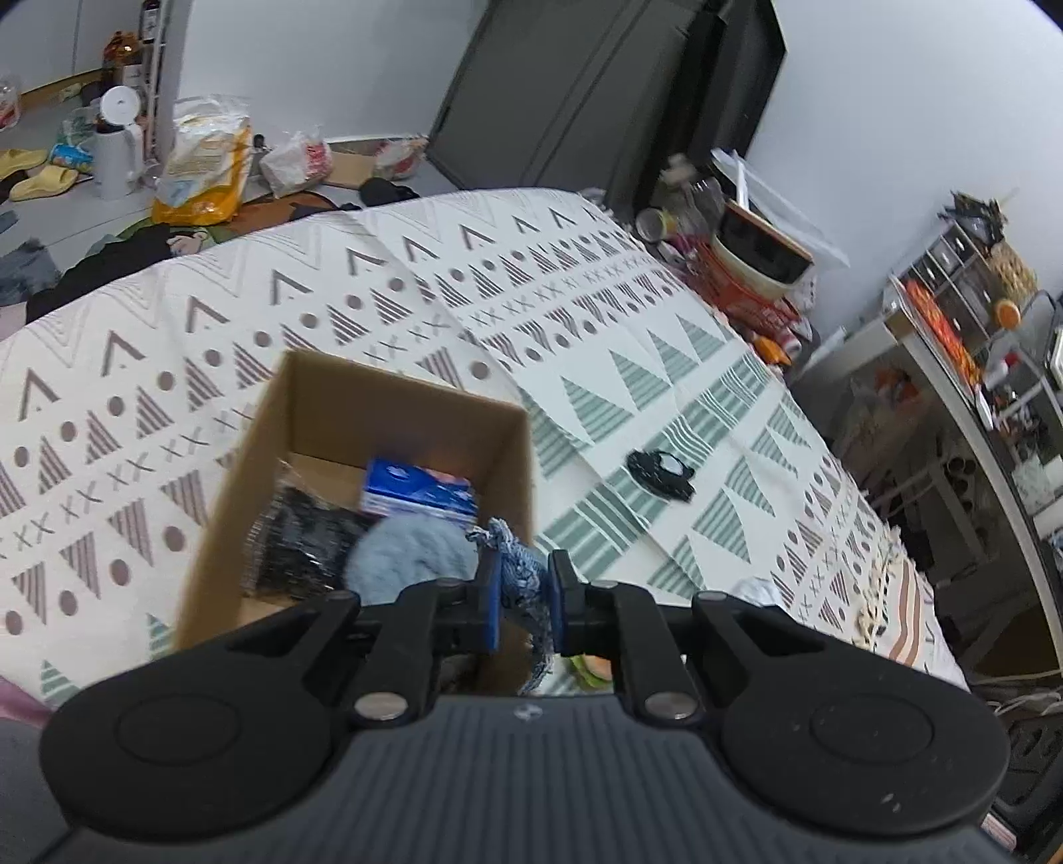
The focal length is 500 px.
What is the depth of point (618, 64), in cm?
100.8
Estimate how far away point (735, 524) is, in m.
0.448
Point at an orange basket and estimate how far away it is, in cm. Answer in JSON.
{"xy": [765, 316], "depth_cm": 71.0}
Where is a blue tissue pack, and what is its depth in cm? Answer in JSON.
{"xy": [396, 487], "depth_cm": 30.0}
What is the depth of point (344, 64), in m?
1.020
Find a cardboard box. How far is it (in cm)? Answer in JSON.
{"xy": [326, 415], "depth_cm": 30.2}
